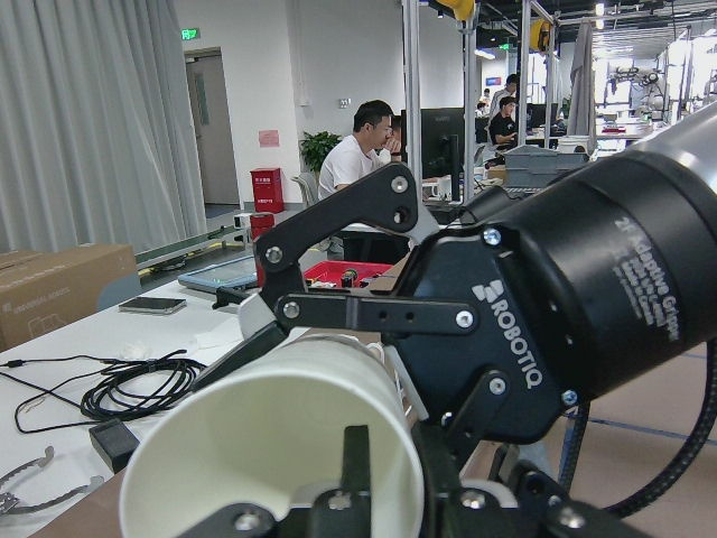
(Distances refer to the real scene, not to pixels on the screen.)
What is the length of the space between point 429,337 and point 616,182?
3.13 inches

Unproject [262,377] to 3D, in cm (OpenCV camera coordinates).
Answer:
(-2.7, 2.9, 14.4)

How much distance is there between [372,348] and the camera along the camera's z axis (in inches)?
8.20

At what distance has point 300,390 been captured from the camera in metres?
0.201

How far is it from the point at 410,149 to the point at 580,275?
1215 mm

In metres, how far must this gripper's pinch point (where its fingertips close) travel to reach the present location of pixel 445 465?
0.031

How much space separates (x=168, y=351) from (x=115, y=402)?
0.699ft

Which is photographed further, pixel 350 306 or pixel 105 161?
pixel 105 161

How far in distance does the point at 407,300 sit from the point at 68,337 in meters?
1.247

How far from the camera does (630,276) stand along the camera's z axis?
155 millimetres

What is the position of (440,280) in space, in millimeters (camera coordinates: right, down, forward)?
(27, 3, 175)

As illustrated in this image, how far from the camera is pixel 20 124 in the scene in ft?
10.814

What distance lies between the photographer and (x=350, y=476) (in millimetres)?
126

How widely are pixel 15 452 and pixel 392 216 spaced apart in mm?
861

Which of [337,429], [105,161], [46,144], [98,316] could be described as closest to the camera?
[337,429]

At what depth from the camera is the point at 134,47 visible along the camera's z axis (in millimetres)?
3882

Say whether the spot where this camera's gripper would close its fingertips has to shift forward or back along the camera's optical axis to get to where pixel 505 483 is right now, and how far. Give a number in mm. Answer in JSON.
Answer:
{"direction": "forward", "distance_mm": 26}

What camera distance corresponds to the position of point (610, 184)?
169 millimetres

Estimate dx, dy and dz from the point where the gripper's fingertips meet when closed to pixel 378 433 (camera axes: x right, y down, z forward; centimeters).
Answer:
(-0.7, -0.1, 2.1)

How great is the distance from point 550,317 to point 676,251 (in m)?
0.041

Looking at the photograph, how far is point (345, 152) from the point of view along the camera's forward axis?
8.888 feet

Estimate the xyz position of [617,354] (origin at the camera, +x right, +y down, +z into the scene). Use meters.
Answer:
(0.078, 0.026, 0.159)

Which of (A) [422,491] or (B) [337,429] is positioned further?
(B) [337,429]

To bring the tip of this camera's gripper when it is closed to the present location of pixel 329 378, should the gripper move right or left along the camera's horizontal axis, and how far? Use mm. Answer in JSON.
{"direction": "left", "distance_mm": 21}

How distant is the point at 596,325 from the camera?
15.5cm

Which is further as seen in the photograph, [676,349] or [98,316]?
[98,316]

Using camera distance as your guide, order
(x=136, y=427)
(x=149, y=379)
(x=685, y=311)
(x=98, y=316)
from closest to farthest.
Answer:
(x=685, y=311), (x=136, y=427), (x=149, y=379), (x=98, y=316)
